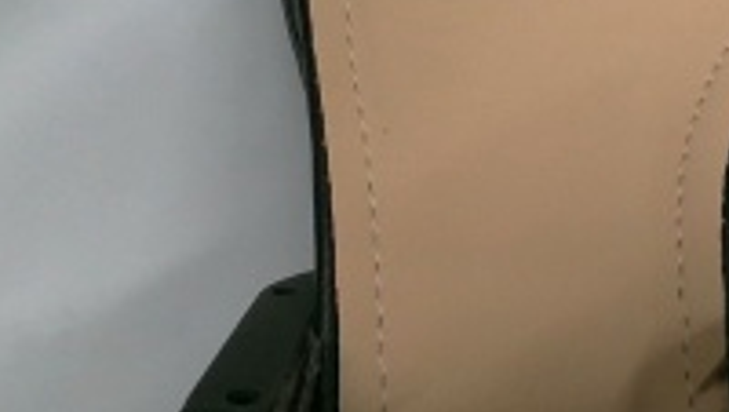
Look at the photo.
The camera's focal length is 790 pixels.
Query: Distance from camera: which is greater, the surface at (242, 111) or the surface at (446, 165)?
Result: The surface at (242, 111).
Query: Measure the surface at (242, 111) to the surface at (446, 165), straight line.
Result: ~4.8 cm.
Query: I need the actual distance from the surface at (340, 402) to the surface at (431, 326), not the on-screen one.
Result: ~1.2 cm.
Query: Find the distance between the surface at (340, 402) and the camera.
Result: ~7.8 cm.
